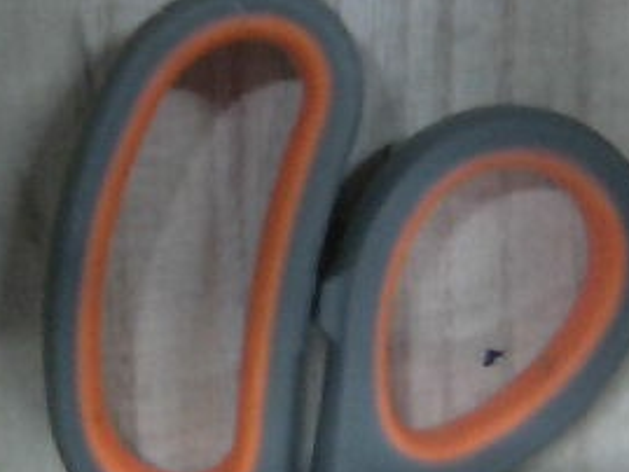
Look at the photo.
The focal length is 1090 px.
Query: What's the range from the camera to pixel (260,68)?
Result: About 14.7 centimeters
Query: What's the range from the camera to pixel (436,199)?
Result: About 14.1 centimeters
Query: What's the range from the camera to pixel (550,211)?
Result: About 15.2 centimeters
Query: What's the range from the camera to pixel (29,332)?
Result: About 14.7 centimeters
Query: What's the range from the camera to pixel (431,342)?
Result: About 15.2 centimeters
Query: What's the range from the camera to pixel (520,122)?
Result: About 14.4 centimeters
Query: Estimate the distance that separates pixel (3,1) and pixel (260,68).
Result: About 3.5 centimeters
Query: Tell me how far it is between pixel (550,211) and pixel (431,342).
Result: About 2.4 centimeters
